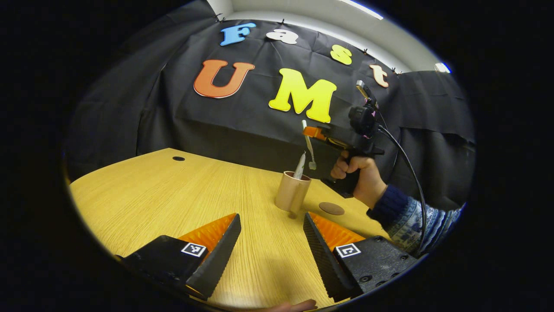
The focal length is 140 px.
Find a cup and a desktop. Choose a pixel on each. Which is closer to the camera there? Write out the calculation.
Cup: pixel (292, 190), depth ≈ 31.3 cm
Desktop: pixel (165, 195), depth ≈ 22.1 cm
Compare the depths: 22.1 < 31.3
Closer: desktop
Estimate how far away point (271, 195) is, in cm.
40.9
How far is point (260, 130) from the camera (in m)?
0.658
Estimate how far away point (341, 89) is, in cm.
68.9
